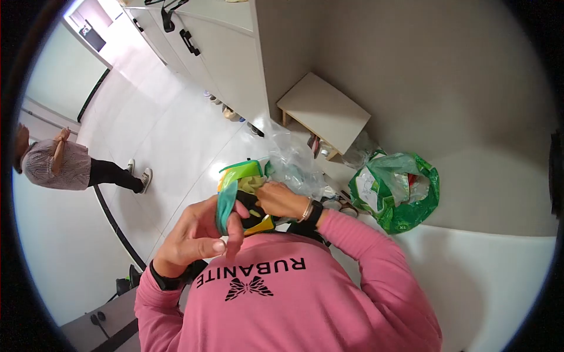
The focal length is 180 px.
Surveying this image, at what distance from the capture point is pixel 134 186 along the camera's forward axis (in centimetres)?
120.3

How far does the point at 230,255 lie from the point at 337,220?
0.219m

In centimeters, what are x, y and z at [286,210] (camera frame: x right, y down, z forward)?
(-0.6, 7.0, 35.7)

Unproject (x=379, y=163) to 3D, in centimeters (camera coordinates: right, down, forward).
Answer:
(30.6, -4.2, 55.8)

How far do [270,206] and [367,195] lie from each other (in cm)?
55.4

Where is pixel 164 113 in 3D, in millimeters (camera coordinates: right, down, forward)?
(-1243, -620, 1403)

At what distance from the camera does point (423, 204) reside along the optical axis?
0.543m

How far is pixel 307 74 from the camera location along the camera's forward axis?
27.36 inches

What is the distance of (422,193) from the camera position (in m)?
0.604

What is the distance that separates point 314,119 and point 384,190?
1.250 ft

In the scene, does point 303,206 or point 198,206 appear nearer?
point 198,206

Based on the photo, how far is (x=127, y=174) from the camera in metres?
1.223

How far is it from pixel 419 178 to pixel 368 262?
24.30 inches

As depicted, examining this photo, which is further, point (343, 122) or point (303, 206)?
point (343, 122)

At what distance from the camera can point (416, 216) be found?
515mm

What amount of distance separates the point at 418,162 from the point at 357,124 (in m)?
0.290

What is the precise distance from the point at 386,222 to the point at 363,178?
0.884 feet

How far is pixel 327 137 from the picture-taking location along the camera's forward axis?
0.680m

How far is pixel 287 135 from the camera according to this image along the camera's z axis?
84.9 cm

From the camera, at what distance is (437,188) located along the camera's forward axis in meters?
0.455

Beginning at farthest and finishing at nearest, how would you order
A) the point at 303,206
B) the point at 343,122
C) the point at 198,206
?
the point at 343,122, the point at 303,206, the point at 198,206

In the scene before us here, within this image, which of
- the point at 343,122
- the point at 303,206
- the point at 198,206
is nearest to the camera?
the point at 198,206
